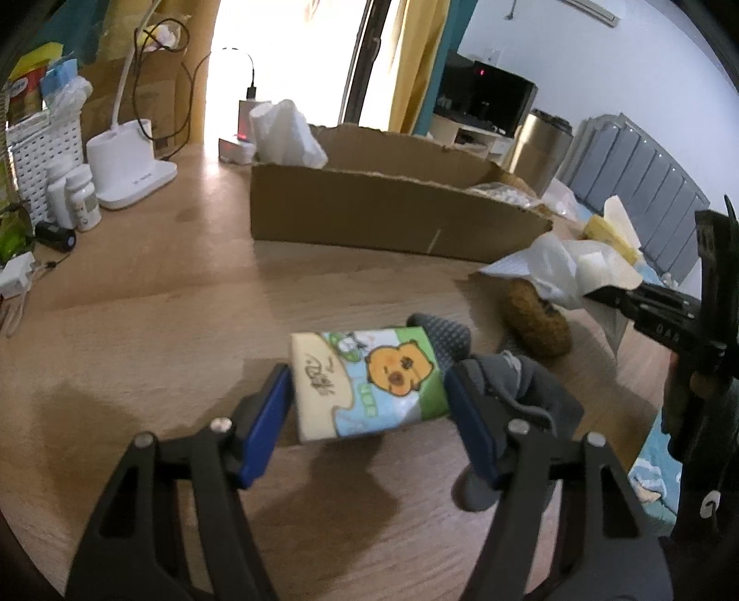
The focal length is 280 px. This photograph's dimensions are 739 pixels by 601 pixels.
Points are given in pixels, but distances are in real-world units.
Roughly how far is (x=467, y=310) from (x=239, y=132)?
1.106ft

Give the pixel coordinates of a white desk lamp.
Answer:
(130, 171)

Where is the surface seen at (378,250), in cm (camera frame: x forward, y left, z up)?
(22.8, -0.9, 3.9)

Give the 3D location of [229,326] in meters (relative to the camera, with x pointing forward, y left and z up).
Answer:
(0.149, 0.079, -0.016)

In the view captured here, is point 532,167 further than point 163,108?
Yes

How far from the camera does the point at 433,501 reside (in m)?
0.106

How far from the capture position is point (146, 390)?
10.8 cm

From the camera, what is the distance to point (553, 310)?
0.574 feet

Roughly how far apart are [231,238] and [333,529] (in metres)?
0.205

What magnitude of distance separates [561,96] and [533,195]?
205.2 cm

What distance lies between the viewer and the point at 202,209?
0.726 ft

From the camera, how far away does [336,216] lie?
0.195m

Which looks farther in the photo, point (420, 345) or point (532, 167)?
point (532, 167)

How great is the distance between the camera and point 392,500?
0.105m

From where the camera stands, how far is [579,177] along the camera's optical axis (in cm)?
149.3

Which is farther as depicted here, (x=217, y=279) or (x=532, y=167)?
(x=532, y=167)

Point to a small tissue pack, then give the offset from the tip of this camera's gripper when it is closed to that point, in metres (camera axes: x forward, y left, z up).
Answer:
(370,379), offset (-0.022, -0.001, 0.003)

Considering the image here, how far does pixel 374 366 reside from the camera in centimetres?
11.2

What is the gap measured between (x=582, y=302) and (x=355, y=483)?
0.697 ft
